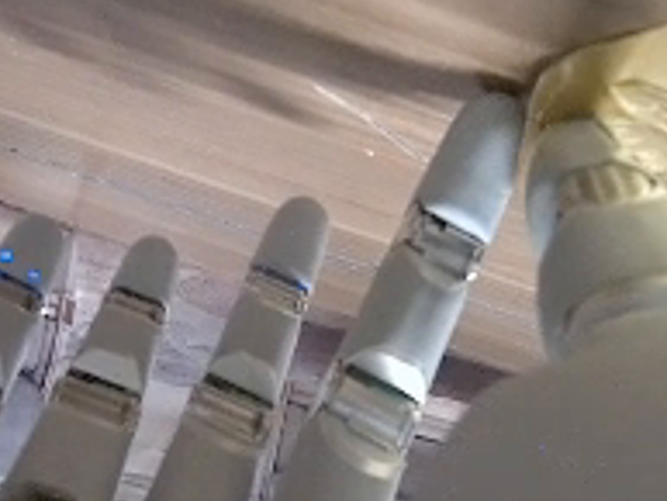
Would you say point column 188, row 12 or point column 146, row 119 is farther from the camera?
Point column 146, row 119.
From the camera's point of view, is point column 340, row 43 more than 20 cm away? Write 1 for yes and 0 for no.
0
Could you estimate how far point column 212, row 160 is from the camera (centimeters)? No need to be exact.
Roughly 26 cm.
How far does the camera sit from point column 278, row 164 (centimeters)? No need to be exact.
Roughly 24 cm.
